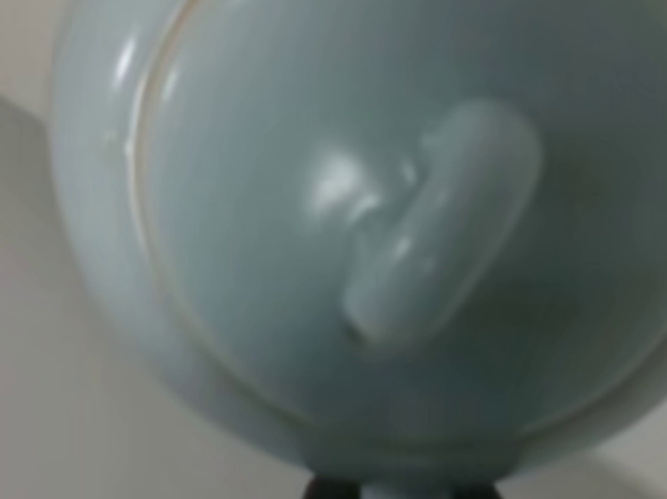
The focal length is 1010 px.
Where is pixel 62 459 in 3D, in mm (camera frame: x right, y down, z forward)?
(-102, 80, 391)

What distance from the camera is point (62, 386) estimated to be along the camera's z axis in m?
0.398

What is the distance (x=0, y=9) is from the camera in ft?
1.164

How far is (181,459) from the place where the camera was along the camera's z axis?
15.77 inches

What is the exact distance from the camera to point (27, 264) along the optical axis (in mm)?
407

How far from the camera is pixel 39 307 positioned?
0.404m

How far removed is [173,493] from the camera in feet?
1.302

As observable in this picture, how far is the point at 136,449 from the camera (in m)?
0.398

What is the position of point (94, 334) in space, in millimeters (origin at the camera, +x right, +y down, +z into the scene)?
(-94, 34, 406)

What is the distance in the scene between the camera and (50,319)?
15.89 inches

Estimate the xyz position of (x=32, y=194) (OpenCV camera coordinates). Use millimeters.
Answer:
(-120, -22, 414)

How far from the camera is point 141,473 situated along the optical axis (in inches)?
15.60
